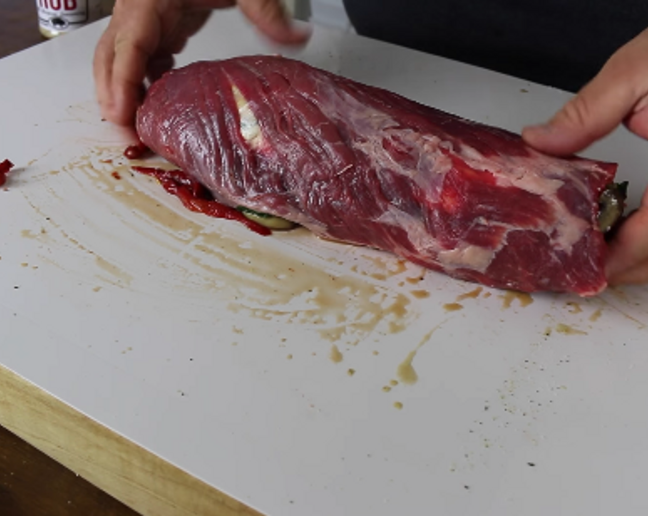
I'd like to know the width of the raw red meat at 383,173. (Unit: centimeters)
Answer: 8.9 centimeters wide.
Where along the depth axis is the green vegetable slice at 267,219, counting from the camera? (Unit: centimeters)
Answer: Close to 69.8 centimeters.
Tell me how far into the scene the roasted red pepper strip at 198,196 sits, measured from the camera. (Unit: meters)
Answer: The roasted red pepper strip at 198,196 sits about 0.716 meters away.
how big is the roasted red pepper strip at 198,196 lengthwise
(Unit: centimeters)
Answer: About 9.4 centimeters.
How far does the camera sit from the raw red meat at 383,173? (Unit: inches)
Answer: 25.9 inches, roughly.
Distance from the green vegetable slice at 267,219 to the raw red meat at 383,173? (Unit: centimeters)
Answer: approx 8.3 centimeters
